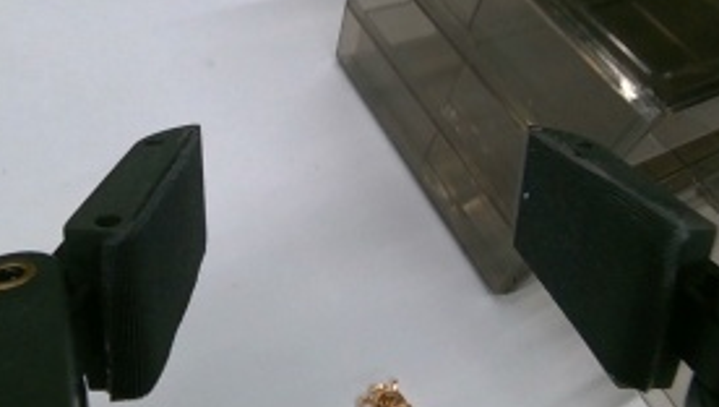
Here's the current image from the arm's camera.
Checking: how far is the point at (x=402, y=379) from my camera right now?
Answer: Around 7.8 inches.
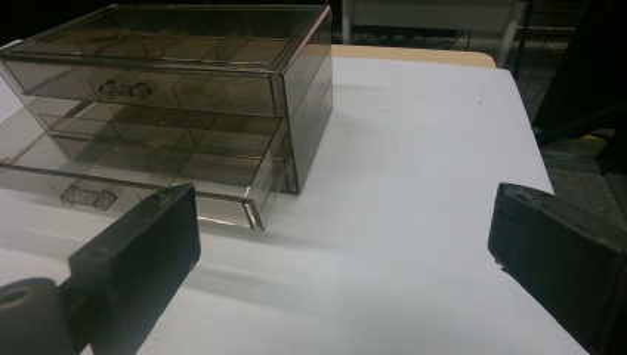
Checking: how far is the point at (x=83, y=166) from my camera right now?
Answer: Around 10.7 inches.
